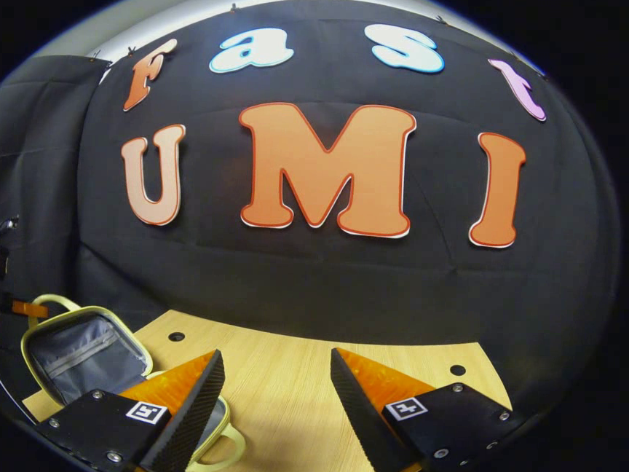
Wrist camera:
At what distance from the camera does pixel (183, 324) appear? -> Pixel (183, 324) sits about 64.3 centimetres away.
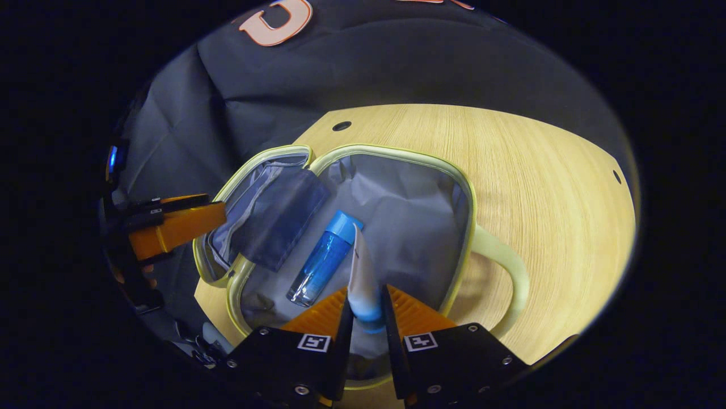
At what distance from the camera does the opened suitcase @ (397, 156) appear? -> The opened suitcase @ (397, 156) sits about 22.9 centimetres away.
